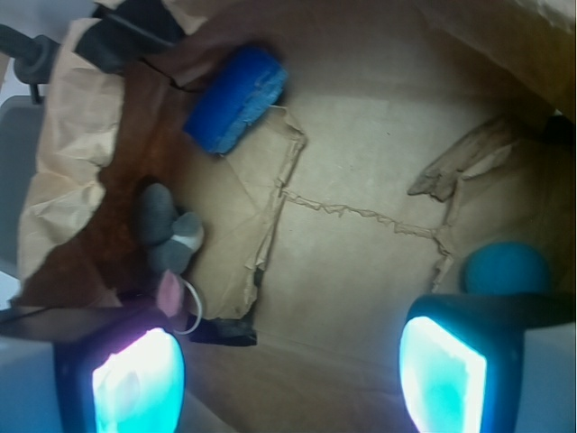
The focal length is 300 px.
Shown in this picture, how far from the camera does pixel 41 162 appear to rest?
0.397ft

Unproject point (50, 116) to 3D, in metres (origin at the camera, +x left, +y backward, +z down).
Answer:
(0.096, -0.119, -0.044)

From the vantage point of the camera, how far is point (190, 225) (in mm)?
205

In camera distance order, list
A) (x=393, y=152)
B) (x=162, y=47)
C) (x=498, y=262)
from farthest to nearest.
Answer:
1. (x=393, y=152)
2. (x=498, y=262)
3. (x=162, y=47)

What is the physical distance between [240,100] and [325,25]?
6.7 centimetres

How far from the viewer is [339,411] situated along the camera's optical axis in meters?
0.198

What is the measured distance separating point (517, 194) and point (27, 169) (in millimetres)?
400

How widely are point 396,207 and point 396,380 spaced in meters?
0.114

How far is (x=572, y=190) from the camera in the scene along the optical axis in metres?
0.155

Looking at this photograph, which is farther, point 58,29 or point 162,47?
point 58,29

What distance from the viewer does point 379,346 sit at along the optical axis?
19.4cm

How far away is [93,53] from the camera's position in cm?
11.6

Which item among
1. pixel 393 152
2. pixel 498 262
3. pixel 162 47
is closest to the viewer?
pixel 162 47

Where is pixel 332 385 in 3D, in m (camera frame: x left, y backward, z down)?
(-0.039, -0.200, 0.113)

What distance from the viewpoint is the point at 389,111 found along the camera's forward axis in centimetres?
19.9

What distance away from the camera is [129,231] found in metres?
0.207

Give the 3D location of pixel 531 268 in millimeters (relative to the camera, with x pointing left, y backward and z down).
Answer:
(-139, -149, 26)

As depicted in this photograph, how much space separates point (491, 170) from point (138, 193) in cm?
24.0

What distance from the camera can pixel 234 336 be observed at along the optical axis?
0.706 feet

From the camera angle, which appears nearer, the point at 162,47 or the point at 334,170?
the point at 162,47

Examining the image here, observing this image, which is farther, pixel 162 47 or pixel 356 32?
pixel 356 32

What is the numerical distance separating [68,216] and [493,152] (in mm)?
218

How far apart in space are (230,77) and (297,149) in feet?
0.217
